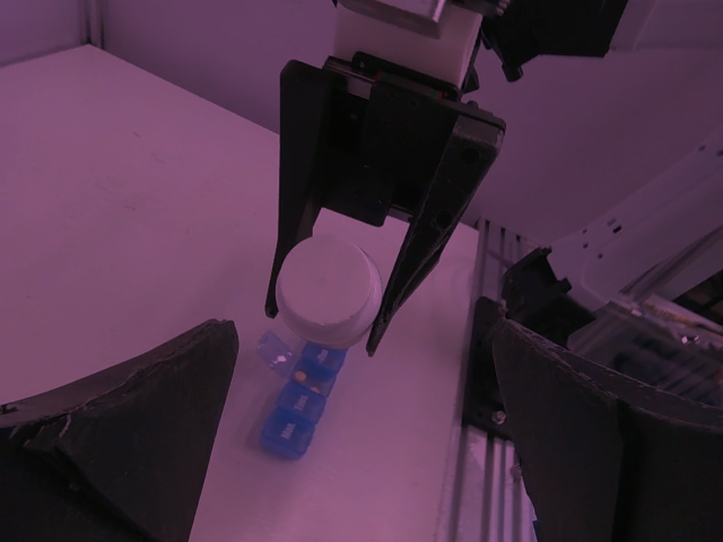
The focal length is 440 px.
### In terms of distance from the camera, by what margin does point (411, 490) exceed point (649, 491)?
315 mm.

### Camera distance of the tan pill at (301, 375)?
413 mm.

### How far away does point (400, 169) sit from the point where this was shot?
I'd say 225 mm.

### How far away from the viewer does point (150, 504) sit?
About 92 mm from the camera.

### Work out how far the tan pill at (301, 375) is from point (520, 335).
Around 317 mm, point to point.

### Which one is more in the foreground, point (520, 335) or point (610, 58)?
Point (520, 335) is closest.

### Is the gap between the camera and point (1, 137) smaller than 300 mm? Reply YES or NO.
NO

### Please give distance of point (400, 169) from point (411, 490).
The distance is about 286 mm.

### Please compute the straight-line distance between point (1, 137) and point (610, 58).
Just about 754 mm.

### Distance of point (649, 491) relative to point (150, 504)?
Roughly 93 mm.

